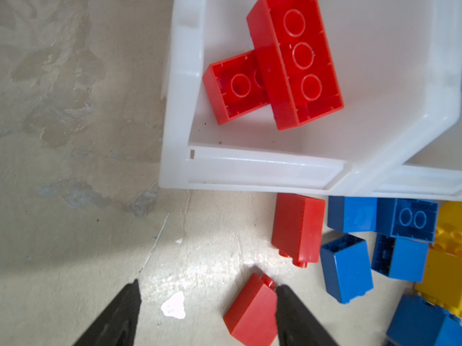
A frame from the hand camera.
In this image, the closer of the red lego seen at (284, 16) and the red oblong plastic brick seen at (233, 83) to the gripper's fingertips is the red oblong plastic brick.
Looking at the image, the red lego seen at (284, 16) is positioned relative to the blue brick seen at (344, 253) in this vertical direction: up.
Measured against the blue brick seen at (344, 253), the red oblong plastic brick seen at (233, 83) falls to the left in the image.
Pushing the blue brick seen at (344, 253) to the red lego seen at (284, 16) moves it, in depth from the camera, closer
